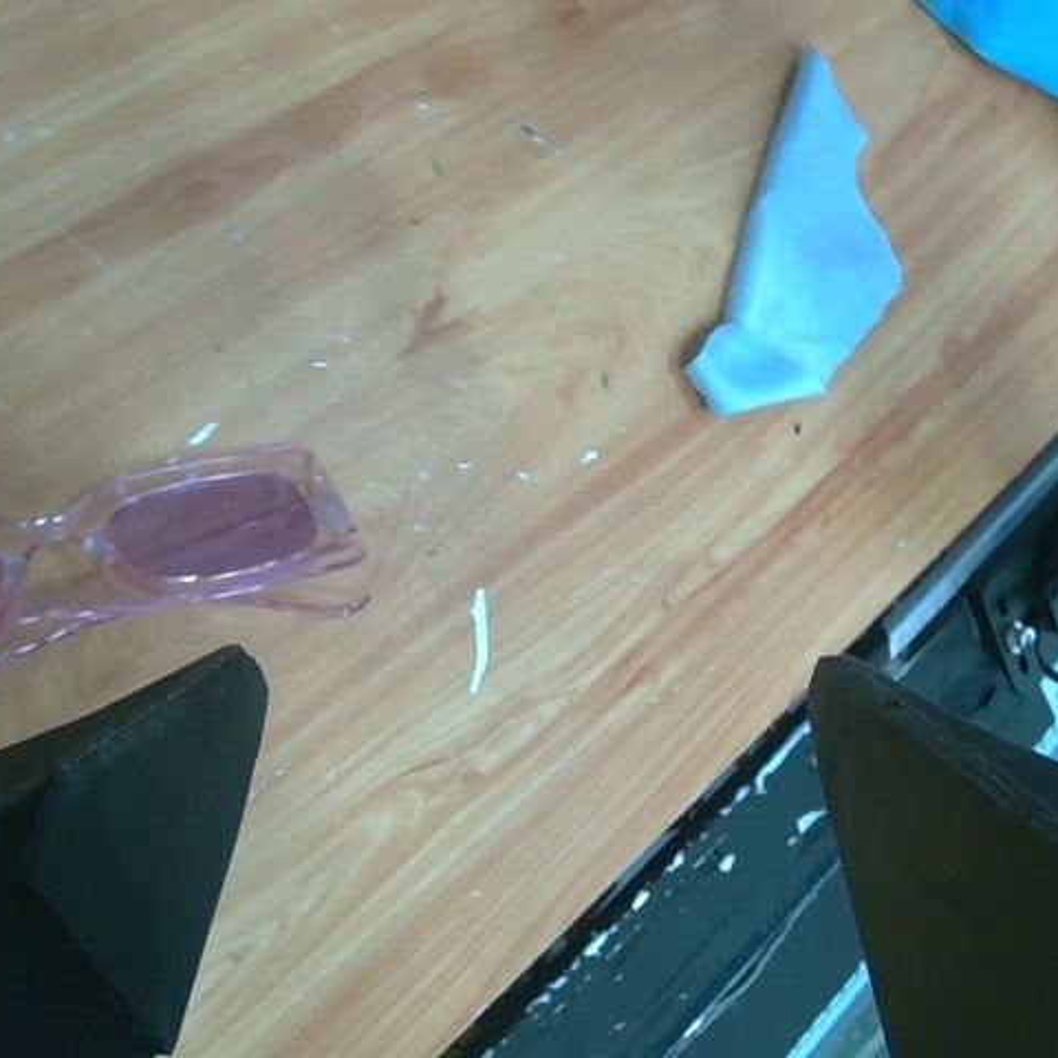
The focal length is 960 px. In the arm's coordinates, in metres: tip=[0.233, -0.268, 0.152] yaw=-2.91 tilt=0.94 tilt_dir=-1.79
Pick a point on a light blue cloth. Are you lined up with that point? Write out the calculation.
Light blue cloth: pixel (814, 287)
Going straight down, the gripper lands at: (317, 585)
Gap right in the image: about 0.196 m
Gap up in the image: about 0.103 m
Image right, in the arm's axes = (cos(yaw), sin(yaw)) = (cos(-2.91), sin(-2.91)) = (-0.973, -0.230)
Image up, in the arm's axes = (-sin(yaw), cos(yaw)) = (0.230, -0.973)
Move = gap right * image right + gap up * image up = 0.196 * (-0.973, -0.230) + 0.103 * (0.230, -0.973) = (-0.167, -0.145) m
New position = tip + move = (0.233, -0.268) + (-0.167, -0.145) = (0.066, -0.413) m
Distance to move = sqrt((-0.167)^2 + (-0.145)^2) = 0.221 m
Lined up (within 0.02 m)? 0.221 >= 0.02, so no
